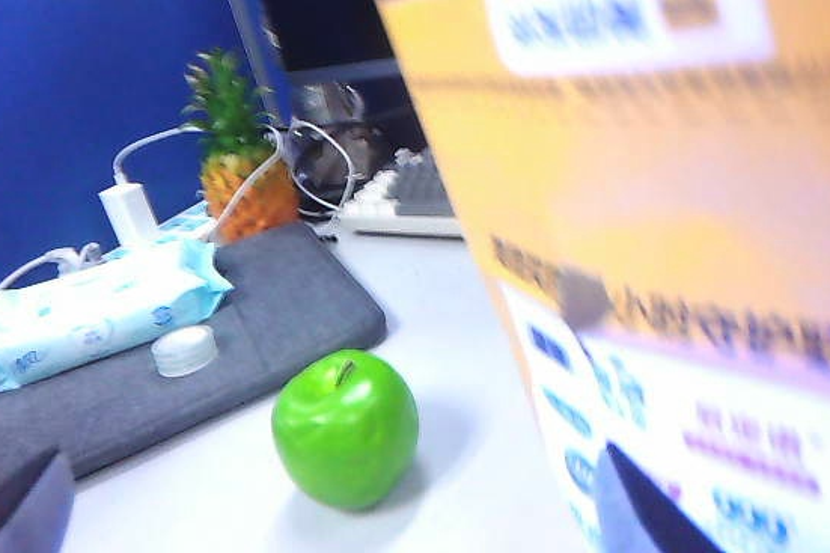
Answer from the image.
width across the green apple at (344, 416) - 79 millimeters
